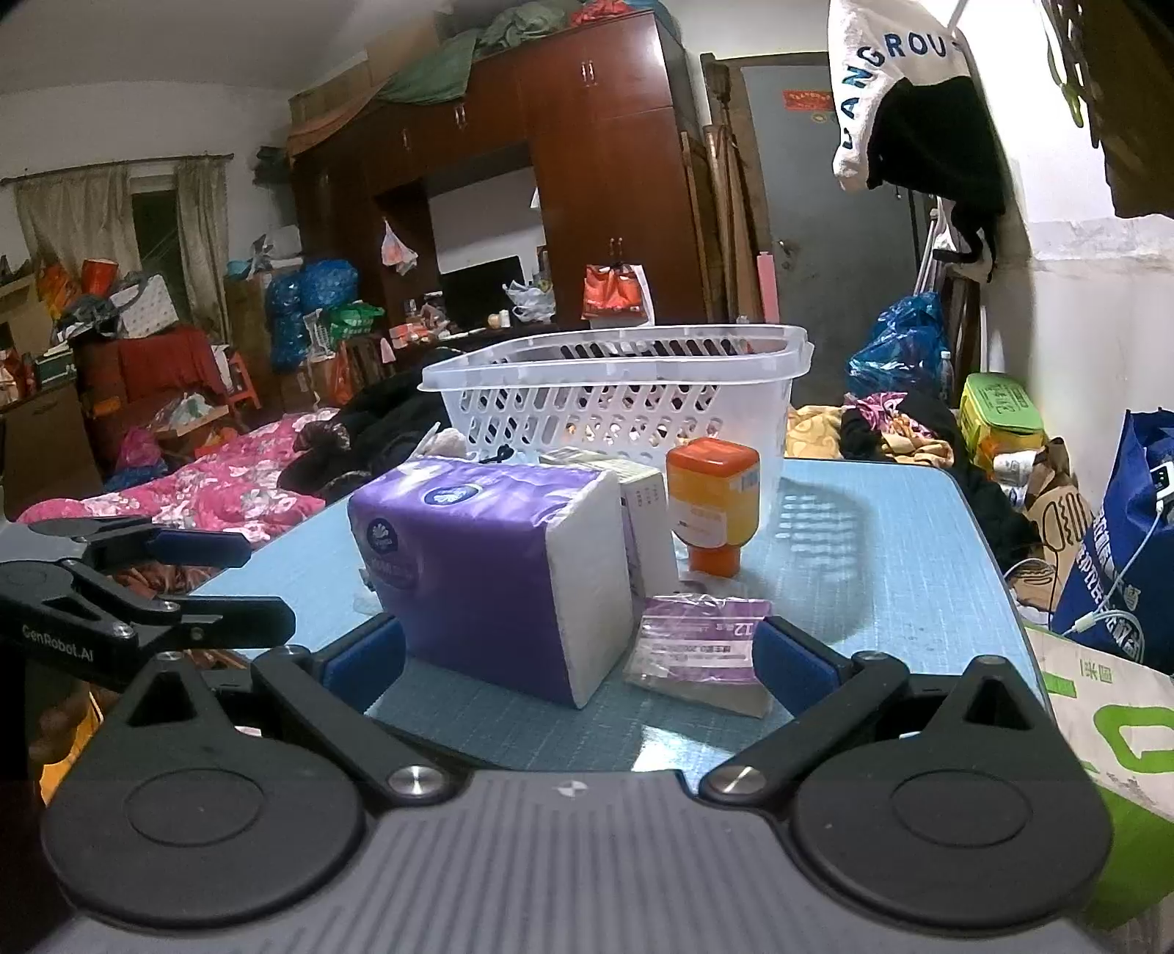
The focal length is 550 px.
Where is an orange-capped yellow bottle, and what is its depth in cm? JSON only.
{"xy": [711, 475], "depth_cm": 29.3}
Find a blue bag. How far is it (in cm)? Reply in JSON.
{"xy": [907, 352], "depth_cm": 139.5}
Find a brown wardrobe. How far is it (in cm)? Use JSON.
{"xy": [593, 104], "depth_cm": 220.8}
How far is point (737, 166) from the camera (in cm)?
243.8
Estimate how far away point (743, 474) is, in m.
0.293
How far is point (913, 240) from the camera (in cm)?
215.3
